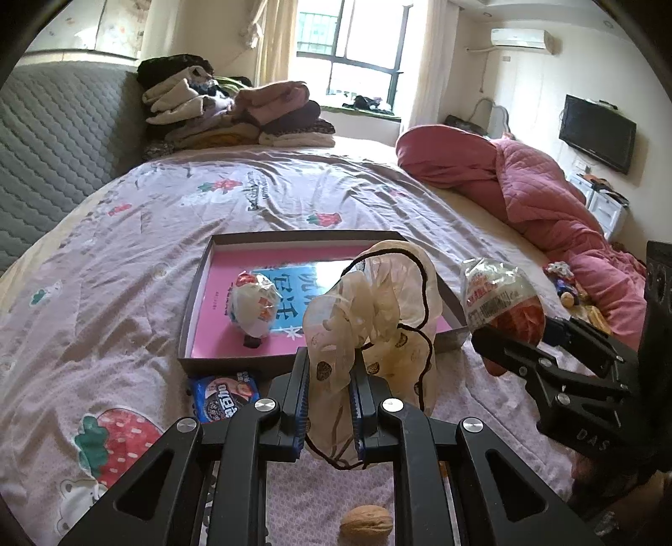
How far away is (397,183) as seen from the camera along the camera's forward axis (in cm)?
73.3

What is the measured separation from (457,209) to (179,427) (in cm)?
79.0

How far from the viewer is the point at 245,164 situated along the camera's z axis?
0.725m

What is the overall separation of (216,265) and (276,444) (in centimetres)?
32.4

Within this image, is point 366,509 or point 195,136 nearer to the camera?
point 366,509

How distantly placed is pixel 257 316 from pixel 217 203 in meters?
0.379

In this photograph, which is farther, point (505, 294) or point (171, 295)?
point (171, 295)

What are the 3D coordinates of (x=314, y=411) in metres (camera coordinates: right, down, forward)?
(-0.008, 0.054, 0.104)

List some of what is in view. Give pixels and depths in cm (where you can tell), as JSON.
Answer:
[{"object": "wrapped snack ball", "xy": [254, 304], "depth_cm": 23.2}, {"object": "cream sheer scrunchie", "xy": [378, 318], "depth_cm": 11.4}, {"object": "pink quilt", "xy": [537, 206], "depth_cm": 54.4}, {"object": "walnut", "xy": [365, 521]}, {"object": "blue cookie packet", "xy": [224, 395], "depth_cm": 18.0}]

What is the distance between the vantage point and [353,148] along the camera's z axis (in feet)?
3.913

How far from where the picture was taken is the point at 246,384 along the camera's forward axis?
0.632ft

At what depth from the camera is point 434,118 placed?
2.414 m

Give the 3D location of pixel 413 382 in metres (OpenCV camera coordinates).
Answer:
(0.038, 0.044, 0.112)

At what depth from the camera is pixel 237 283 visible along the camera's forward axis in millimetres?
244

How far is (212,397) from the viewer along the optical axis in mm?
176

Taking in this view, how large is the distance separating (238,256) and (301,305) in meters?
0.138

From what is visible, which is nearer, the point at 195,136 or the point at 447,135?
the point at 447,135

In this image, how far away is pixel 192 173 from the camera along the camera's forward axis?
0.631 m
